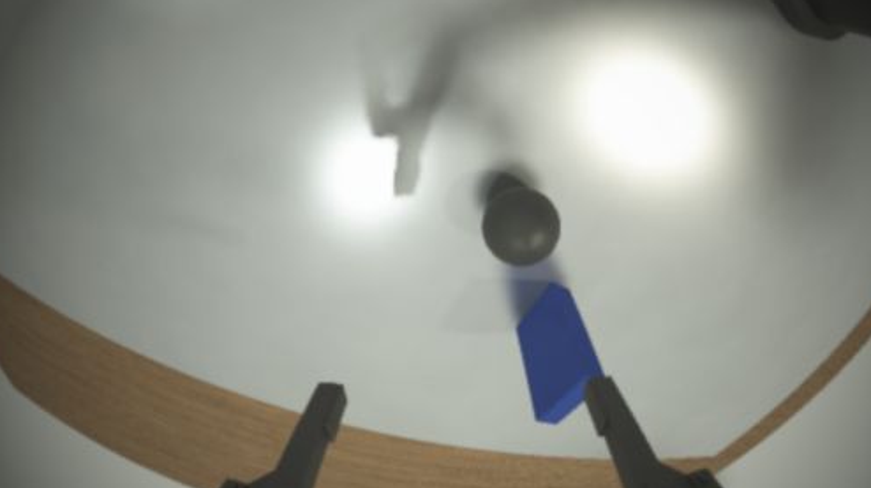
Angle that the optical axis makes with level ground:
58 degrees
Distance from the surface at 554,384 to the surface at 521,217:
9.2 centimeters
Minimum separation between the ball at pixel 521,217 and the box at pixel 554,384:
3.8 centimeters
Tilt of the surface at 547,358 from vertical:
0 degrees
